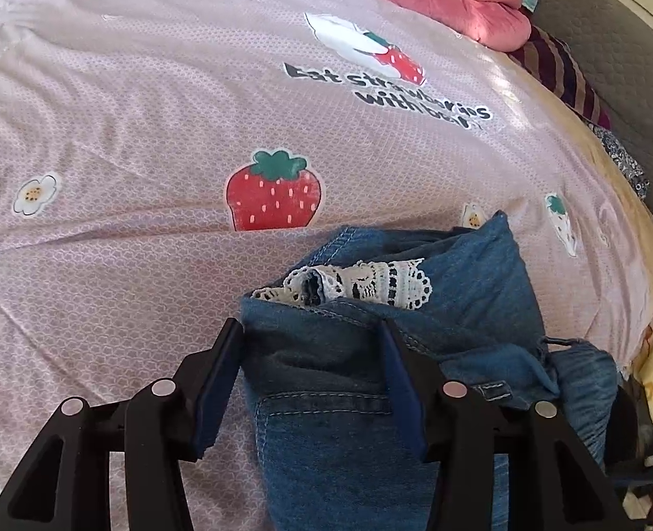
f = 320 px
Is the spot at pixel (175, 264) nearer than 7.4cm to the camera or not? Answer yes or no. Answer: No.
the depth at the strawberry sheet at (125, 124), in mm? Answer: 169mm.
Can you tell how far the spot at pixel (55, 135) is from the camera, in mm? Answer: 146mm.
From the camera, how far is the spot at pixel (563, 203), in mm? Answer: 298mm.
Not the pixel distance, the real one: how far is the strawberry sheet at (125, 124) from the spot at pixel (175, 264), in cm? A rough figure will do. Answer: 11cm.
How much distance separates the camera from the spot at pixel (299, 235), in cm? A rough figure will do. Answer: 17cm.
